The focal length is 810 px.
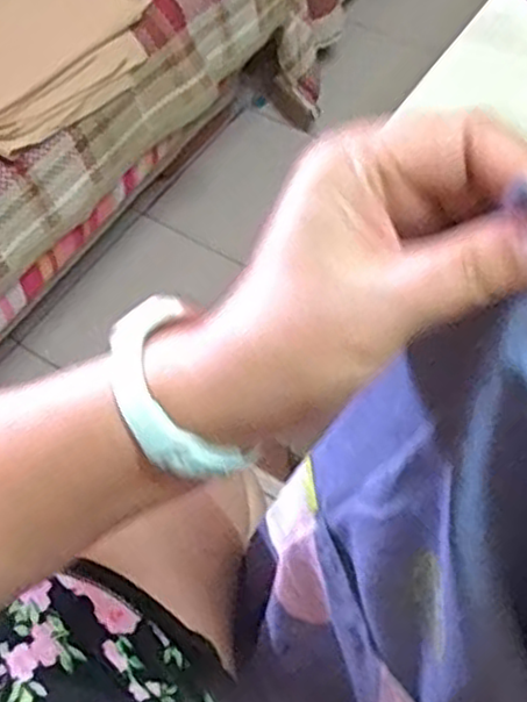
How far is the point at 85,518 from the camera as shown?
0.325 meters

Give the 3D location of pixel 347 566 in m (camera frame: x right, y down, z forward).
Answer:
(0.043, 0.111, 0.414)

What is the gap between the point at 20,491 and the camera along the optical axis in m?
0.315

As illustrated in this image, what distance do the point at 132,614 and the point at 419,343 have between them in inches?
12.84

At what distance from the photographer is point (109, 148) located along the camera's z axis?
104.2cm

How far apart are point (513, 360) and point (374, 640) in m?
0.230

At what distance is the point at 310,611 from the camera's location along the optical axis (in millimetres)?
486

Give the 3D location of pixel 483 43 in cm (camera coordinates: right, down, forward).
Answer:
(23.2, -32.4, 85.7)

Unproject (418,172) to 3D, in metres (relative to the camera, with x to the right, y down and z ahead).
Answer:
(0.046, -0.053, 0.241)

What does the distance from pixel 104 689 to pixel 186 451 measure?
1.010 feet

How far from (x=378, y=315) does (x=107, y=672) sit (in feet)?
1.265

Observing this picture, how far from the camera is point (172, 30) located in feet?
3.485

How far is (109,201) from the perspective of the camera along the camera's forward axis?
108.9 centimetres

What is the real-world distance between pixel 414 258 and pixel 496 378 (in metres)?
0.047

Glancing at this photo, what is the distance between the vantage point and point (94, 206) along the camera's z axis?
1.060 metres

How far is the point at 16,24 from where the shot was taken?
3.405 ft

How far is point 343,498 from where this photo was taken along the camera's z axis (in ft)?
1.290
